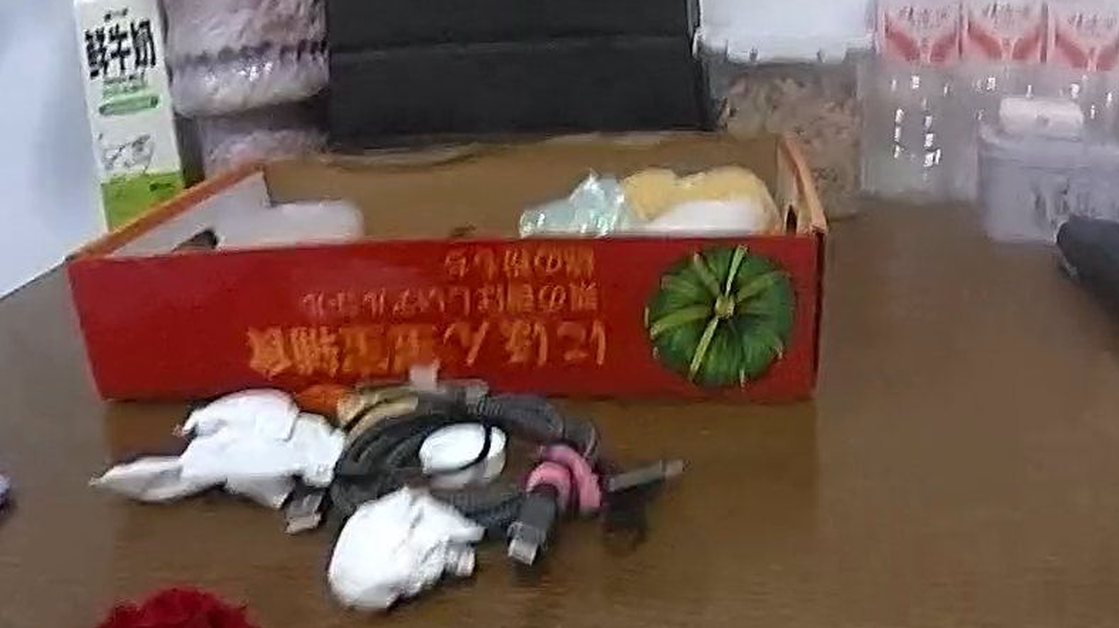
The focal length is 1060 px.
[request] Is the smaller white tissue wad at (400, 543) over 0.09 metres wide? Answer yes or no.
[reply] no
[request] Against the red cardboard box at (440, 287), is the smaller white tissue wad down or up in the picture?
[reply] down
